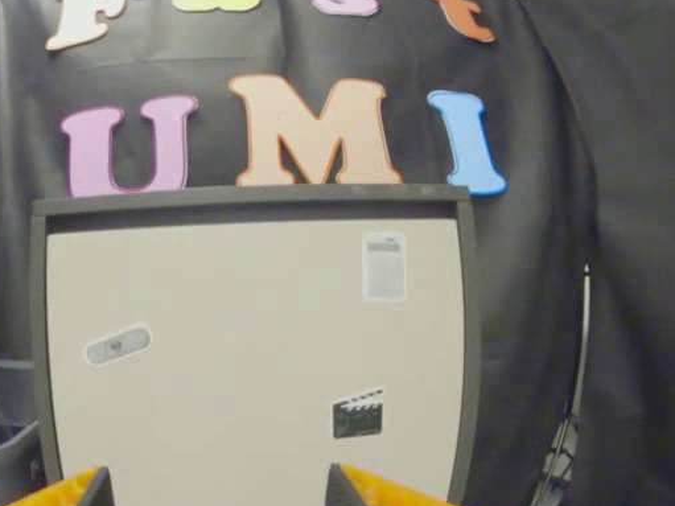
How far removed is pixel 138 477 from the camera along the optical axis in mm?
255

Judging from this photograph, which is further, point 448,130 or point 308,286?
point 448,130

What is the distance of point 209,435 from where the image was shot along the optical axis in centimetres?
27.6

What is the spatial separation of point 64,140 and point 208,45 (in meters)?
0.39

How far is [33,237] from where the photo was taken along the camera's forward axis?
262 mm

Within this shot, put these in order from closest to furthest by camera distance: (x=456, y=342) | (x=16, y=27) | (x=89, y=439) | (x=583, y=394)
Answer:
(x=89, y=439) → (x=456, y=342) → (x=16, y=27) → (x=583, y=394)

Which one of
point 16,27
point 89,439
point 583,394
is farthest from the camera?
point 583,394

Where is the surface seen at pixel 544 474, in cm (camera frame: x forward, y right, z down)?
(94.9, 62.5, 65.1)

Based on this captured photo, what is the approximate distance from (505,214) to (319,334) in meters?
0.79

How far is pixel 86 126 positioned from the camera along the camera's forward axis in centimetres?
75.1

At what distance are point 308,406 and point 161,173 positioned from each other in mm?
645

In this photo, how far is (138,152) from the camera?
0.77m

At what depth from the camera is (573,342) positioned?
99.3 centimetres

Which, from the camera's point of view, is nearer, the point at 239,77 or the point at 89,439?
the point at 89,439

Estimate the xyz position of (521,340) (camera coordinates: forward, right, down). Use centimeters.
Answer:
(93.6, 44.1, 21.4)

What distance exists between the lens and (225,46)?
829 millimetres

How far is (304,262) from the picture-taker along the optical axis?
0.31m

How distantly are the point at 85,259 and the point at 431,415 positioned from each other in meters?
0.30

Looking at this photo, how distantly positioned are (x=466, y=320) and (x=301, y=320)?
0.455 ft

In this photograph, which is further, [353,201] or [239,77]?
[239,77]

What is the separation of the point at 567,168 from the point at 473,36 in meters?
0.47

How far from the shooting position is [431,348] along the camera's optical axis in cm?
33.1

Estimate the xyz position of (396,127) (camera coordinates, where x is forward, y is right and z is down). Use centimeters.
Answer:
(89.9, 13.9, -30.8)
